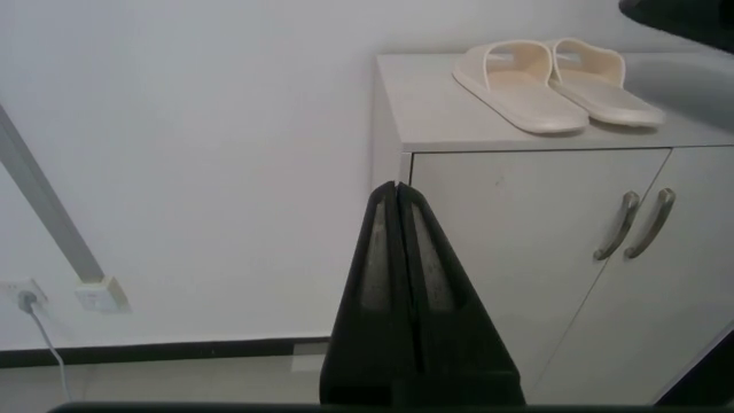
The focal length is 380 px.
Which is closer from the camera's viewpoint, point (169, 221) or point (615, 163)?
point (615, 163)

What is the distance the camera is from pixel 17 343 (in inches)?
30.13

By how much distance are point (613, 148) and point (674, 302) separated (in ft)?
0.92

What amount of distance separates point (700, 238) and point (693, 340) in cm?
22.5

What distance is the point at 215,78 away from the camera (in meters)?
0.49

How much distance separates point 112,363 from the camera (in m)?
0.81

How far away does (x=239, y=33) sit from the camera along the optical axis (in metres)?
0.46

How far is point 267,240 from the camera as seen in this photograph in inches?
25.68

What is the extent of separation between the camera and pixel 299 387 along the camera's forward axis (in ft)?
2.63

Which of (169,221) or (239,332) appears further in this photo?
(239,332)

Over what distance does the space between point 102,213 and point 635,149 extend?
710 millimetres

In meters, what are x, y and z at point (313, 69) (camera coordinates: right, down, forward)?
(-0.066, -0.186, 0.493)

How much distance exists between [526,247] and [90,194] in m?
0.62

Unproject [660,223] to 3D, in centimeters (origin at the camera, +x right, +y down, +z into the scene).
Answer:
(28.0, 1.3, 34.7)

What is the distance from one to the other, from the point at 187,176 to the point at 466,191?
1.436 feet

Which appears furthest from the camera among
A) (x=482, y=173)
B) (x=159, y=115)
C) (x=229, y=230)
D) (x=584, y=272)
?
(x=229, y=230)

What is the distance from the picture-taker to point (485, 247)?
35.9 cm

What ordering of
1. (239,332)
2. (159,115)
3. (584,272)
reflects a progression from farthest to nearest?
(239,332) → (159,115) → (584,272)

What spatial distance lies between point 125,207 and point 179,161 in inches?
5.13

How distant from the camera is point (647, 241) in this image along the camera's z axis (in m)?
0.36

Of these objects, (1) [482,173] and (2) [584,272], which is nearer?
(1) [482,173]

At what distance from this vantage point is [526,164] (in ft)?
1.00

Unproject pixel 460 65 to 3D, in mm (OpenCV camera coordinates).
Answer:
(105, -156, 403)
